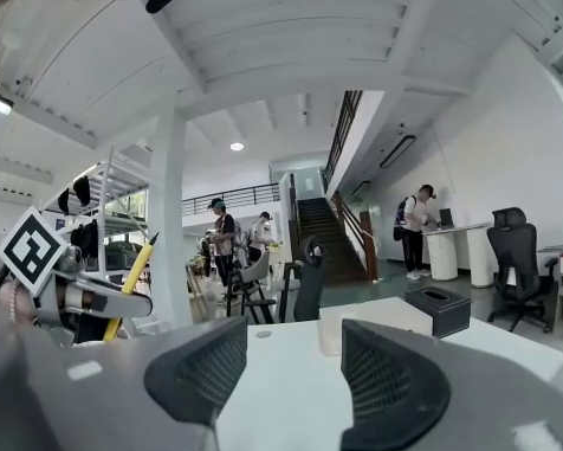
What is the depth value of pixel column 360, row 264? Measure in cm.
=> 361.0 cm
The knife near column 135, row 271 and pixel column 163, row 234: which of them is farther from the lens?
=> pixel column 163, row 234
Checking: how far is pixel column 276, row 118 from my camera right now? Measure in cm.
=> 416.1 cm
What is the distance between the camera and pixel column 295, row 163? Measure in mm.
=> 5809 mm
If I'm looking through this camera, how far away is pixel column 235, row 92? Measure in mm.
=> 1566 mm
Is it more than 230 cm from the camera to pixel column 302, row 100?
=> yes
